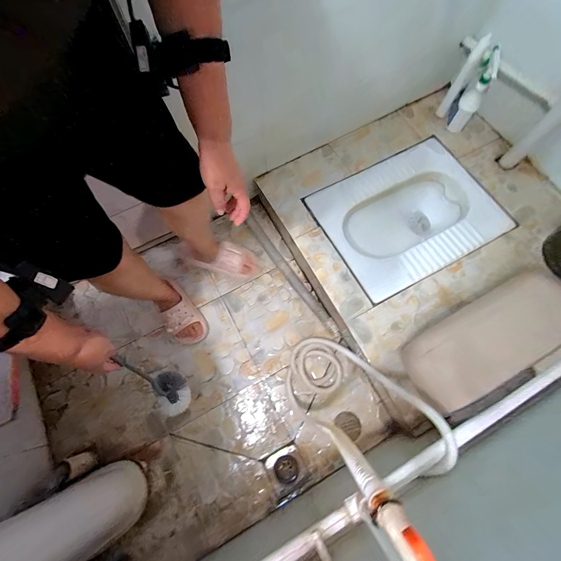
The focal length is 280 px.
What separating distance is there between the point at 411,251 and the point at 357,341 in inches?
13.05

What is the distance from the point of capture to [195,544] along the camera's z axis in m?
0.71

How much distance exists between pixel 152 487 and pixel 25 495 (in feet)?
0.87

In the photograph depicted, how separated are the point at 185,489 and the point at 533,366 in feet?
2.81

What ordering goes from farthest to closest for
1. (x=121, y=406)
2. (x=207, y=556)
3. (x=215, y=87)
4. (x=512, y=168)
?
(x=512, y=168) > (x=121, y=406) > (x=207, y=556) > (x=215, y=87)

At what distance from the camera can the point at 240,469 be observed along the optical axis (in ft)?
2.54

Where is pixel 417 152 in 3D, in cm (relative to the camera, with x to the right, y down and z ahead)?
(46.8, -43.5, 95.6)

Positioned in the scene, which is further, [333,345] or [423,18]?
[423,18]

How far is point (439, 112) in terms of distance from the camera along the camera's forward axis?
0.98 meters

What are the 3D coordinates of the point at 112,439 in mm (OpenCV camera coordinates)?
(-465, 440, 777)

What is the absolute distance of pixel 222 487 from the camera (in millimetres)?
756

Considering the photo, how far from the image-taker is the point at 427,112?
985mm

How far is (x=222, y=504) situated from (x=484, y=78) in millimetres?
1426

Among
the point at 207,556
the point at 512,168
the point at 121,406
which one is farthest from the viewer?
the point at 512,168

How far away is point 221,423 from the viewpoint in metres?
0.81

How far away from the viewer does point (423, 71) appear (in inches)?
39.87

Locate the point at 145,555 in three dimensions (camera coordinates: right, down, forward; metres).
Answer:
(-0.328, 0.669, 0.684)

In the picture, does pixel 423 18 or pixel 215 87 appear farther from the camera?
pixel 423 18

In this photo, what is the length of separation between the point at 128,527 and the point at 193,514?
0.511 ft

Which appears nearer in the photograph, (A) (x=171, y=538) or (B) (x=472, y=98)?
(A) (x=171, y=538)

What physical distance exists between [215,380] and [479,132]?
118.8 cm

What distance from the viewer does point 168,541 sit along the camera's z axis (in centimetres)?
70.0

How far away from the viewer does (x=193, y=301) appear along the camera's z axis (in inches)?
36.10
